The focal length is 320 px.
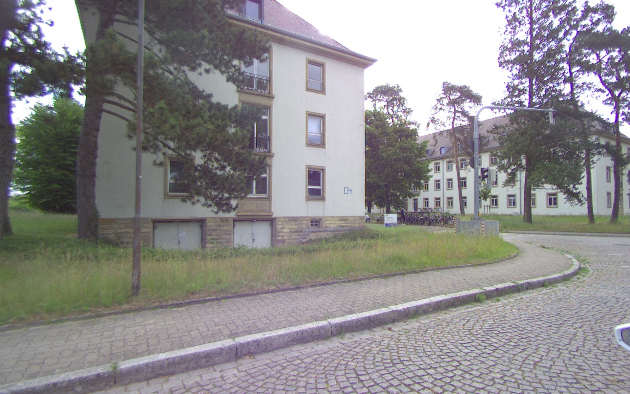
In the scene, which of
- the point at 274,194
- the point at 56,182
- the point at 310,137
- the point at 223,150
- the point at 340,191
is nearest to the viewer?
the point at 223,150

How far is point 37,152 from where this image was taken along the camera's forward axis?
3872 centimetres

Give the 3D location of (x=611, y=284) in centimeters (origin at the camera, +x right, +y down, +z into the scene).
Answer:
(607, 169, 666)

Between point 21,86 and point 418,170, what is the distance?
33474 mm

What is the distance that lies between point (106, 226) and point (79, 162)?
4704 mm

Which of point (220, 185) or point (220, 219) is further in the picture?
point (220, 219)

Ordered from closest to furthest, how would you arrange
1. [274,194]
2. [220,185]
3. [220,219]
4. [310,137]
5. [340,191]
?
[220,185], [220,219], [274,194], [340,191], [310,137]

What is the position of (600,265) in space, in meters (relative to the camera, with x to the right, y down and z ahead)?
(8.28, 1.84, 9.43)

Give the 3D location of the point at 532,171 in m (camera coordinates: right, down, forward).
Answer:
(16.33, -2.06, 24.60)

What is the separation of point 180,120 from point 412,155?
29790 millimetres

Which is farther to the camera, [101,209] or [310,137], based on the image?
[310,137]

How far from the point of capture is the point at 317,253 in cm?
975

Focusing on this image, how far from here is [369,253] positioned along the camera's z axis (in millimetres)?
8243

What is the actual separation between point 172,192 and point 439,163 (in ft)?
193

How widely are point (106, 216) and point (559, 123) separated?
30116mm

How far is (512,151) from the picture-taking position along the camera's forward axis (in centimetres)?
2728

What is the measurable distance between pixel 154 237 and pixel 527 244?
1784cm

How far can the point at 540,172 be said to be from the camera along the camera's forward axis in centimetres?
2350

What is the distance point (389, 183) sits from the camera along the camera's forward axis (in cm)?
3813

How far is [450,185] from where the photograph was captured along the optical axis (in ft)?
209

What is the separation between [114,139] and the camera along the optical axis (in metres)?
15.8

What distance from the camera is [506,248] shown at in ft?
37.2

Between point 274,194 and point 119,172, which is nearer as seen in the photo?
point 119,172
